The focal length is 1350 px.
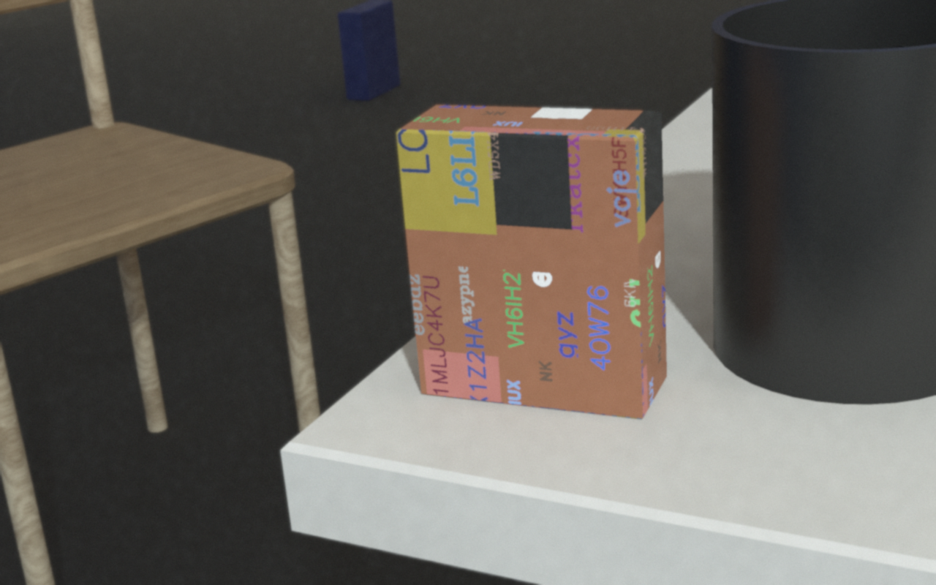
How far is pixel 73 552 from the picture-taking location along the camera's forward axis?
1.697 m

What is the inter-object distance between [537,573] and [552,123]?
0.389ft

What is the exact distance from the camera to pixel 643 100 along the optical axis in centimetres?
353.7

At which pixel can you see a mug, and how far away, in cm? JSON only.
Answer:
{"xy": [826, 198], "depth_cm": 35.4}

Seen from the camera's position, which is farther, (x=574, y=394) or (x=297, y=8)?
(x=297, y=8)

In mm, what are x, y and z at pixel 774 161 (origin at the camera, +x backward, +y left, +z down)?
(-359, -81, -35)

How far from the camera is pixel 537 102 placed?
3.597 meters

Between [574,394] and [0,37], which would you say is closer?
[574,394]

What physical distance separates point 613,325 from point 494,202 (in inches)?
1.81

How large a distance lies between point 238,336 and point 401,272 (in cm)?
36.4

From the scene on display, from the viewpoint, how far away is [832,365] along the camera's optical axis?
371 millimetres

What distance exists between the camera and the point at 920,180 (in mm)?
349

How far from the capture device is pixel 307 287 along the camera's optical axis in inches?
97.52

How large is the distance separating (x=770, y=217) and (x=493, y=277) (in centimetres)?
7.7

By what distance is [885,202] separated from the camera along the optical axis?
350 mm

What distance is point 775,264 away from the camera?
14.53 inches

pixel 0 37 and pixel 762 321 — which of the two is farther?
pixel 0 37

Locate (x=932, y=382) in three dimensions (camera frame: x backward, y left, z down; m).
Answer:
(-0.373, -0.128, 0.025)
